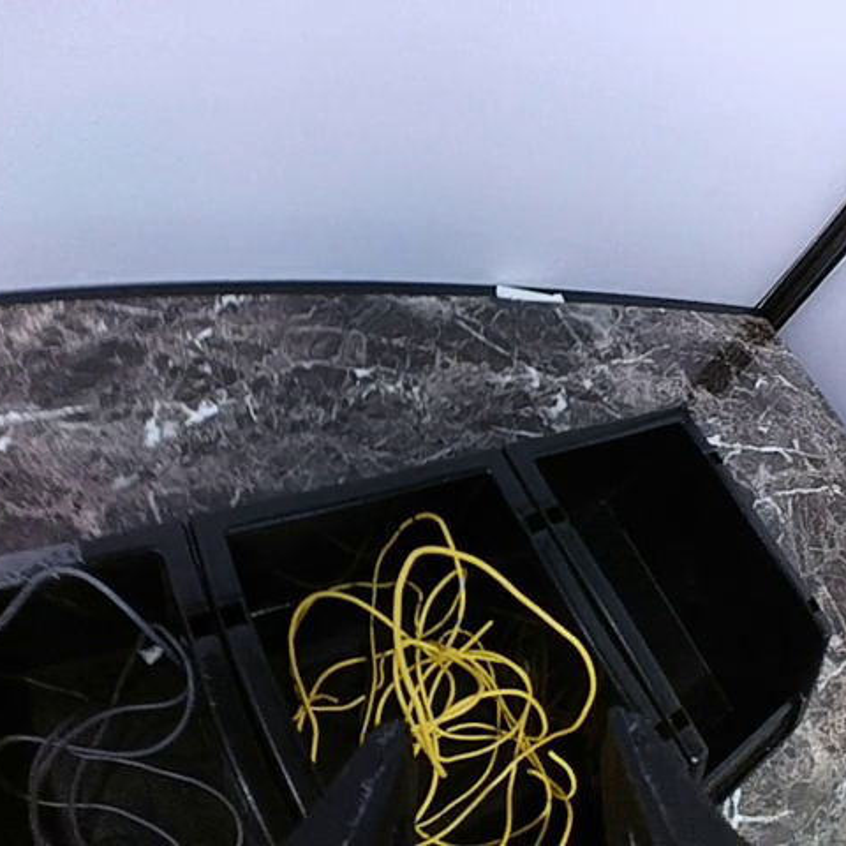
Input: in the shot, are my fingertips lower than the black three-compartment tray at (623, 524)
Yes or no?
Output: yes
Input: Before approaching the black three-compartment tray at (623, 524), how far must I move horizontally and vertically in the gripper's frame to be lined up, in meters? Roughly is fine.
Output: right by 0.07 m; down by 0.10 m
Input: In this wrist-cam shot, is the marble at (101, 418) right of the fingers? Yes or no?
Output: no
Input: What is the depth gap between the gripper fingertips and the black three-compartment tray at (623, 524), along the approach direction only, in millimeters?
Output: 226 mm
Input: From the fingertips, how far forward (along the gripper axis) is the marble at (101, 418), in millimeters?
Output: 167 mm
